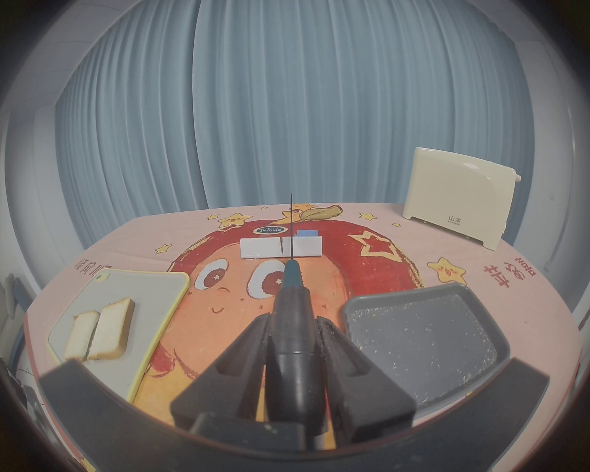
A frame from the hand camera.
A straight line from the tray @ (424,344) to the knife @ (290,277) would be 5.0 inches long.
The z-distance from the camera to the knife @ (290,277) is 3.6 inches.
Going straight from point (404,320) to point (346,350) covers 4.0 inches.
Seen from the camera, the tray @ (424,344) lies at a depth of 3.7 inches.
